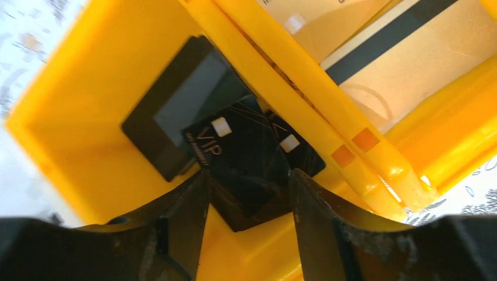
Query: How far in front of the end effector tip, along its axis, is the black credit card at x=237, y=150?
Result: 1.3 centimeters ahead.
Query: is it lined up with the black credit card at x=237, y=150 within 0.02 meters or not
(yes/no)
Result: yes
